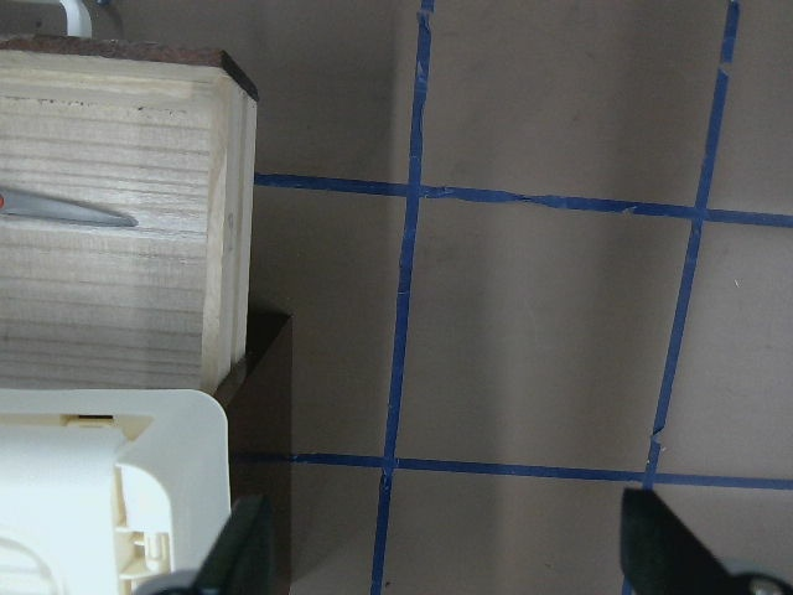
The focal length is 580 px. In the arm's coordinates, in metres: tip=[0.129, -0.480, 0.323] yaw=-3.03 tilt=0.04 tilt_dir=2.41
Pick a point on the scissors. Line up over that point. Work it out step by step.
Scissors: pixel (17, 203)
Spot straight below the gripper: (402, 310)
Offset right in the image: about -0.231 m
Offset up in the image: about 0.093 m
Image right, in the arm's axes = (cos(yaw), sin(yaw)) = (cos(-3.03), sin(-3.03)) = (-0.994, -0.111)
Image up, in the arm's axes = (-sin(yaw), cos(yaw)) = (0.111, -0.994)
Move = offset right * image right + offset up * image up = -0.231 * (-0.994, -0.111) + 0.093 * (0.111, -0.994) = (0.240, -0.067) m
Target = tip + move = (0.129, -0.480) + (0.240, -0.067) = (0.369, -0.547) m
Distance to move = sqrt(0.240^2 + (-0.067)^2) = 0.249 m
Lined up before moving (within 0.02 m)? 0.249 >= 0.02, so no
